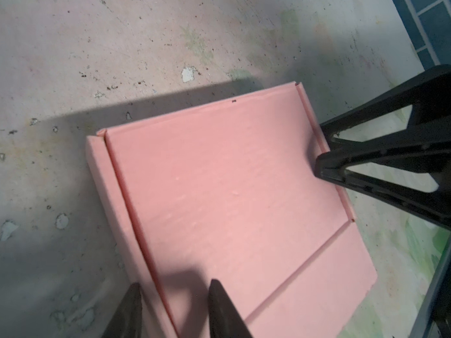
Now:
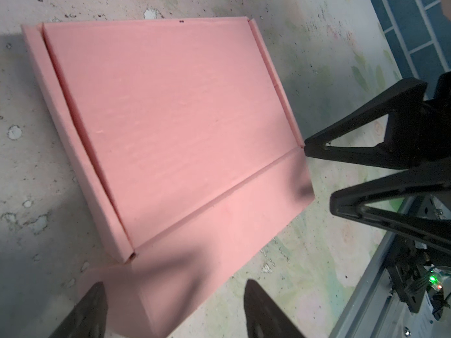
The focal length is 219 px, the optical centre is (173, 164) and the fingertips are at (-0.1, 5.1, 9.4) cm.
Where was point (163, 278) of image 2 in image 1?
out of view
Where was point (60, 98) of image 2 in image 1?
[123, 211]
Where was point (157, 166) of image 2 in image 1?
[213, 269]
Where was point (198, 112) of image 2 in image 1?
[250, 196]
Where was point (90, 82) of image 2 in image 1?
[150, 187]
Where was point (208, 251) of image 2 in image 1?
out of view
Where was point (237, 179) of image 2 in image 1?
[291, 269]
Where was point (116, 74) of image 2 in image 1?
[170, 171]
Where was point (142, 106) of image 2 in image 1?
[196, 203]
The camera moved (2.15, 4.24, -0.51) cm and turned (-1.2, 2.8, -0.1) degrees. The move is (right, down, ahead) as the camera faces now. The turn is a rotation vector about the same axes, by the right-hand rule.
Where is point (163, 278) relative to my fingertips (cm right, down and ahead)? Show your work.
Same point in image 1: out of view, so can't triangulate
Depth ~ 9.9 cm
Right of the camera ~ -0.4 cm
Down from the camera ~ 4.8 cm
Offset = (right, down, depth) - fingertips = (-0.4, 4.8, 9.9) - (-0.1, 5.1, 9.4) = (-0.3, -0.3, 0.5) cm
Would the fingertips close on that exact spot? maybe
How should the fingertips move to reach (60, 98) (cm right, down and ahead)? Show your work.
Same point in image 1: (123, 211)
Lens distortion: small
With the camera's turn undone = (123, 211) rotated by (1.2, -2.8, 0.1) degrees = (112, 207)
Shift in y = 207 - 98 = 109 px
Pixels from centre = 207 - 164 = 43 px
Depth = (focal length * move down - pixels from centre * move ahead) / shift = (219 * 4.24 - 43 * (-0.51)) / 109 = (928.56 - (-21.93)) / 109 = 950.49 / 109 = 8.7 cm
Right of the camera = (x - centre x) * depth / focal length = (60 - 173) * 8.7 / 219 = -4.5 cm
Down from the camera = (y - centre y) * depth / focal length = (98 - 164) * 8.7 / 219 = -2.6 cm
Offset = (right, down, depth) - fingertips = (-4.5, -2.6, 8.7) - (-0.1, 5.1, 9.4) = (-4.4, -7.7, -0.7) cm
Would the fingertips close on that exact spot? no
